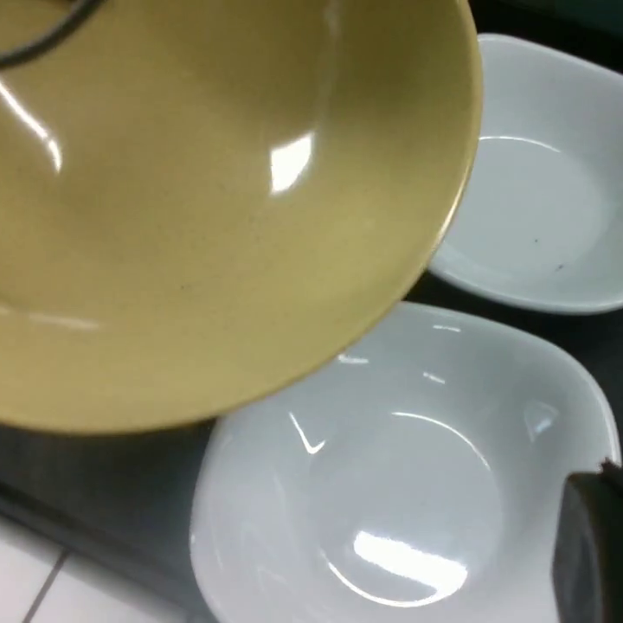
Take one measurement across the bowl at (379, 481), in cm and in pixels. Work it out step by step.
Real span: about 12.6 cm
Edge pixels: (203, 462), (600, 462)
Apparent span = 600 - 203 = 397 px
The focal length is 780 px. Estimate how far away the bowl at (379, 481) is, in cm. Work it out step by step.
Depth = focal length * real span / apparent span = 780 * 12.6 / 397 = 24.8 cm
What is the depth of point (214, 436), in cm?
25.5
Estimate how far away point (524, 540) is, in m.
0.257
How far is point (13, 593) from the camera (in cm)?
26.0
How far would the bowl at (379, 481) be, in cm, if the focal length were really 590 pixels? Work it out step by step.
Depth = focal length * real span / apparent span = 590 * 12.6 / 397 = 18.7 cm
